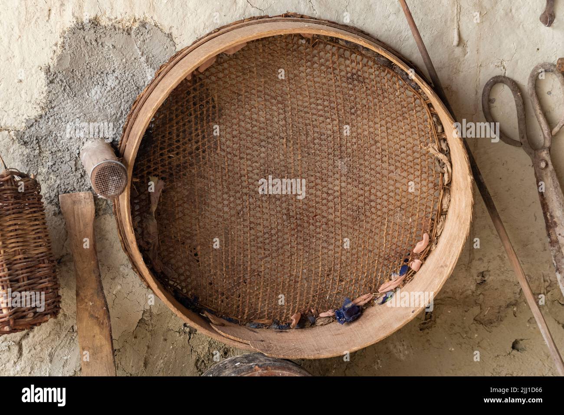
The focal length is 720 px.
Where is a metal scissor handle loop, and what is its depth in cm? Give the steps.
Location: (517, 107)
Endpoints: (493, 77), (529, 155)
Span in the image = √((529 − 493)² + (155 − 77)²) = 86 px
Real span ≈ 12.6 cm
Distance from the camera = focal length × real span ÷ span in the image = 720 × 12.6 ÷ 86 = 105.5 cm
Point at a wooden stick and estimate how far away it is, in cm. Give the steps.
Location: (89, 288)
Endpoints: (75, 193), (101, 375)
Span in the image = √((101 − 75)² + (375 − 193)²) = 184 px
Real span ≈ 24.4 cm
Distance from the camera = focal length × real span ÷ span in the image = 720 × 24.4 ÷ 184 = 95.5 cm
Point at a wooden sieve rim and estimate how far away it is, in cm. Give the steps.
Location: (311, 335)
Endpoints: (176, 56), (398, 327)
Span in the image = √((398 − 176)² + (327 − 56)²) = 350 px
Real span ≈ 47.3 cm
Distance from the camera = focal length × real span ÷ span in the image = 720 × 47.3 ÷ 350 = 97.3 cm
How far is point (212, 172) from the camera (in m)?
1.015
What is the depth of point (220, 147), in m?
1.012
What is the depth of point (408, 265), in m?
1.050
